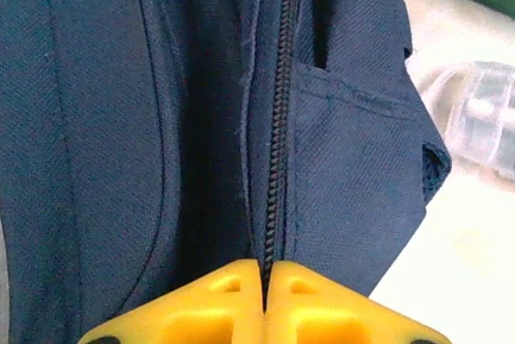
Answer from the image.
fingers to the bag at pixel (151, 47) forward along the tool axis (cm) = 6
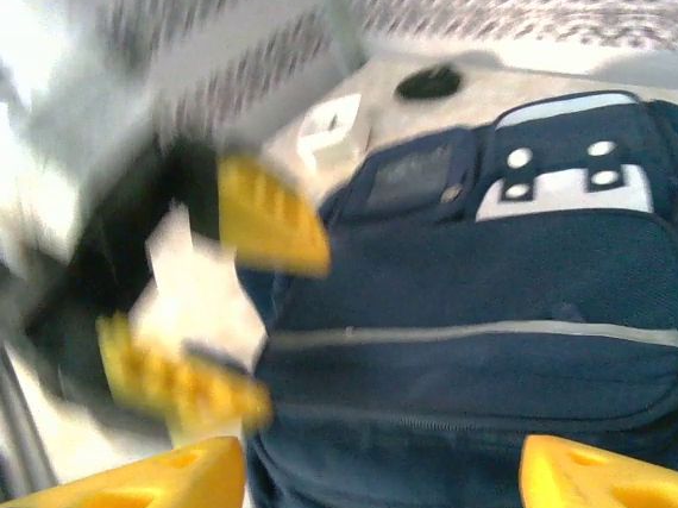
fingers to the bag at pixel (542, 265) forward along the tool axis (cm) = 19
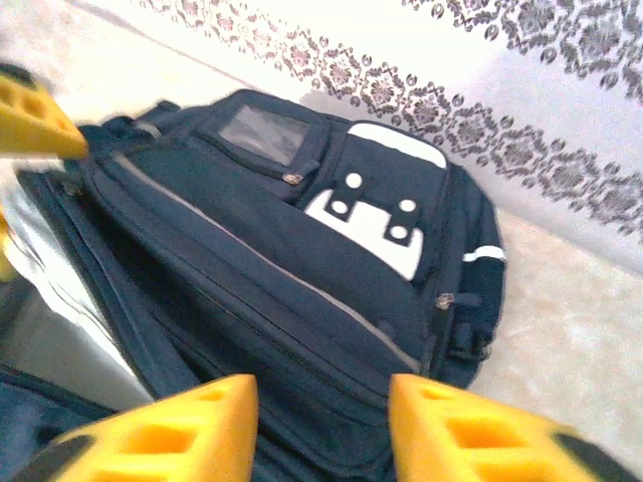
fingers to the black strap buckle at pixel (469, 343) forward along the tool axis (cm) = 19
